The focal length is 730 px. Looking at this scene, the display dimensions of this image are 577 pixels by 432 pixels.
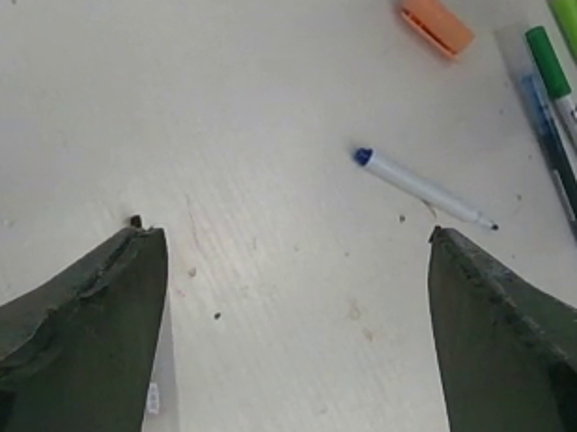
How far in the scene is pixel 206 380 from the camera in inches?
13.12

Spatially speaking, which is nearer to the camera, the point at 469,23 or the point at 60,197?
the point at 60,197

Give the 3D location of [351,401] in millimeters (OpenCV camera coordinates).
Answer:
(30, 87, 355)

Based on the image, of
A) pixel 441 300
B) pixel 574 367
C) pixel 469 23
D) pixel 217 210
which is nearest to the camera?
pixel 574 367

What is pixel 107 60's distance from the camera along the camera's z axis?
329mm

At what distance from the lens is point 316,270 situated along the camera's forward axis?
35.5 centimetres

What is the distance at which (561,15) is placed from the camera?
1.349 ft

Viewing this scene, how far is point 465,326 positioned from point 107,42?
0.849 feet

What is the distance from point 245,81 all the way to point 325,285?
4.14 inches

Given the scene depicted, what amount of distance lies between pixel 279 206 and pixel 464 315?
0.236 metres

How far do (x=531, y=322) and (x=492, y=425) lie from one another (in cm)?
1.6

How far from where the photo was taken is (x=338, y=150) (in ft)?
1.192

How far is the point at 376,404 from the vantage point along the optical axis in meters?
0.359

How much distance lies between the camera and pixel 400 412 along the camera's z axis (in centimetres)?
36.3

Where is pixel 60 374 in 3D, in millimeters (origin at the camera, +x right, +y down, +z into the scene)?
(-27, 19, 89)

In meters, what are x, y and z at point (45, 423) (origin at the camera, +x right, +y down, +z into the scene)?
(-0.028, 0.023, 0.085)

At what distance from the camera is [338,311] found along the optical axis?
35.7 cm

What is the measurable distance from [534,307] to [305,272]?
0.254 metres

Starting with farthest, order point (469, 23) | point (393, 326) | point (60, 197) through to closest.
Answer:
point (469, 23)
point (393, 326)
point (60, 197)

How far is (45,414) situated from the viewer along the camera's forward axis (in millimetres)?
85

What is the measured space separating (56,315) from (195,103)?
0.253 m

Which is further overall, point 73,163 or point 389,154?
point 389,154

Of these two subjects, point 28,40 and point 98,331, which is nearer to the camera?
point 98,331
